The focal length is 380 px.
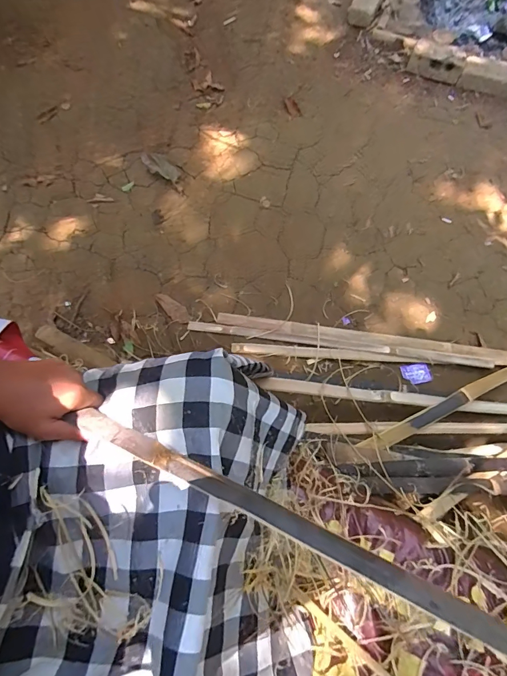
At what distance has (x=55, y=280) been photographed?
1.197m

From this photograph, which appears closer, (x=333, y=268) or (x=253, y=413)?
(x=253, y=413)

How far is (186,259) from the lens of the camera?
1.277 metres

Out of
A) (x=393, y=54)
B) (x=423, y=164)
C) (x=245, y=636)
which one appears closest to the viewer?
(x=245, y=636)

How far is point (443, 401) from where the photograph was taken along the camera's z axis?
987 mm

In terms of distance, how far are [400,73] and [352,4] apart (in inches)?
14.84

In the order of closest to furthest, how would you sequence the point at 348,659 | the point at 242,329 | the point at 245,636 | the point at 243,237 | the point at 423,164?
1. the point at 245,636
2. the point at 348,659
3. the point at 242,329
4. the point at 243,237
5. the point at 423,164

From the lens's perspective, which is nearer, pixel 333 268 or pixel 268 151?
pixel 333 268

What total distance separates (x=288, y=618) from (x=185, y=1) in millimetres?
2538

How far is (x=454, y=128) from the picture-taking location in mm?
1498

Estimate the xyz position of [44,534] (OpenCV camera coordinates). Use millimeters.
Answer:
(-219, 205, 400)

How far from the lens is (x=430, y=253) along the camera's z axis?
1.285 m

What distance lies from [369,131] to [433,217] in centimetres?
43.7

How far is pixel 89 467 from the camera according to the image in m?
0.414

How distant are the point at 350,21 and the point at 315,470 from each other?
1.878 meters

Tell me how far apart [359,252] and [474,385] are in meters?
0.538

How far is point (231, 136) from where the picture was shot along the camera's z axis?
1.481m

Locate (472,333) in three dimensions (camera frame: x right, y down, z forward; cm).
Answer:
(66.8, -1.5, 118.0)

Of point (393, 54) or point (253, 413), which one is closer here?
point (253, 413)

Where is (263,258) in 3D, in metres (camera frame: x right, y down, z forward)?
(0.033, -0.262, 1.268)

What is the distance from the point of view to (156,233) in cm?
129.9

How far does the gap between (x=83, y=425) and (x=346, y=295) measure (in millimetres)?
962

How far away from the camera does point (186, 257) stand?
1.282m
